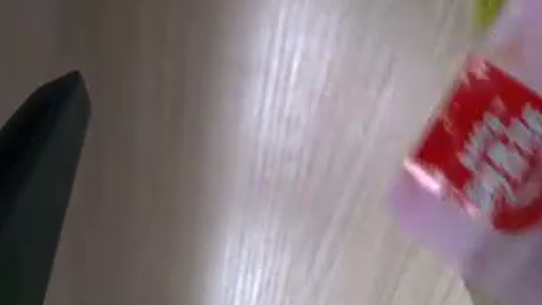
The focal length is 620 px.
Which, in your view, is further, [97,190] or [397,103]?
[97,190]

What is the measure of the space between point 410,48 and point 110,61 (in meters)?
0.153

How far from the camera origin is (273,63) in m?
0.292

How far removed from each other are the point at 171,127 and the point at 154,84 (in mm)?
26

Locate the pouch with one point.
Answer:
(525, 192)

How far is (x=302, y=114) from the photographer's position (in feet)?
0.996

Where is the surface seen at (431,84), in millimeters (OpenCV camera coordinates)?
(71, -31, 275)

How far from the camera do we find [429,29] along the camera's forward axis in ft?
0.860

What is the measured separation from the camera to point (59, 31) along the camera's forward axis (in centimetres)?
32.2

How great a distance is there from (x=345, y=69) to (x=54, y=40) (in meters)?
0.156

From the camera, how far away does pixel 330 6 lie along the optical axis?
0.885 feet

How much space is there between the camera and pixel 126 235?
15.28 inches

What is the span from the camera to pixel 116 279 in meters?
0.414

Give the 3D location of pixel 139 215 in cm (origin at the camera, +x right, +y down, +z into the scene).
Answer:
(-7.9, 3.7, 37.5)

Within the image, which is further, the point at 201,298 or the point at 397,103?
the point at 201,298

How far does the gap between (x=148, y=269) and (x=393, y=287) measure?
0.505ft

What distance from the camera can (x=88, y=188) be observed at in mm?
375
